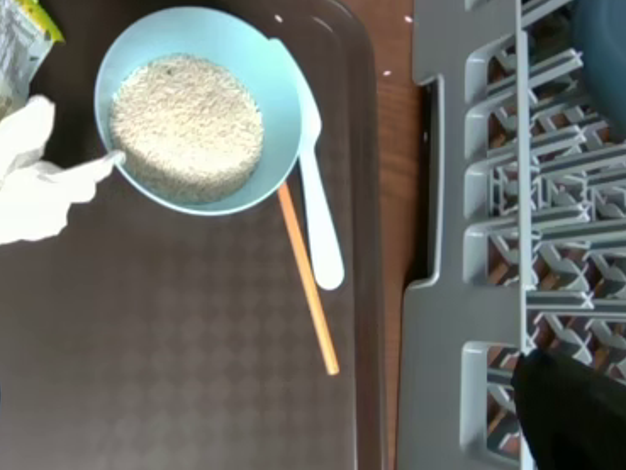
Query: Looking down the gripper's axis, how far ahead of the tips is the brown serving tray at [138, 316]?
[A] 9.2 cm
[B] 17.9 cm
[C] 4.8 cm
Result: B
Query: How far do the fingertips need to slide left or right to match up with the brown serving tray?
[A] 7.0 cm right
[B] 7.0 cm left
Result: B
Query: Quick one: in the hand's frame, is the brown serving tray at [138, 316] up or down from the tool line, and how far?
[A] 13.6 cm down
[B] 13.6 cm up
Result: A
